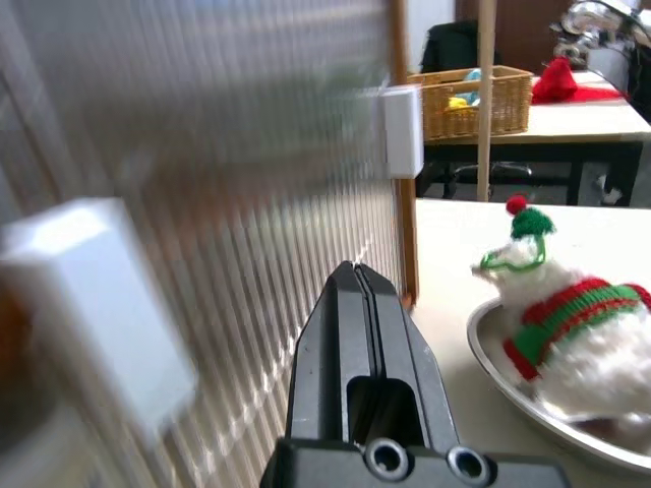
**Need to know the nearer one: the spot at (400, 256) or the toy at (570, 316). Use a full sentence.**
Of the spot at (400, 256) and the toy at (570, 316), the one in front from the camera's view is the toy at (570, 316).

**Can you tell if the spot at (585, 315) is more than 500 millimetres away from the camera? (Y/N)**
N

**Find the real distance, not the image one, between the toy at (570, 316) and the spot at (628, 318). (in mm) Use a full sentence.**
Between the toy at (570, 316) and the spot at (628, 318), the distance is 27 millimetres.

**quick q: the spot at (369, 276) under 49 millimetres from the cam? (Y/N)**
N

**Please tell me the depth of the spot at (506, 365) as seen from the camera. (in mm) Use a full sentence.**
The spot at (506, 365) has a depth from the camera of 277 millimetres.

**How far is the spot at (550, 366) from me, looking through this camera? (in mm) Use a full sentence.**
Seen from the camera, the spot at (550, 366) lies at a depth of 235 millimetres.

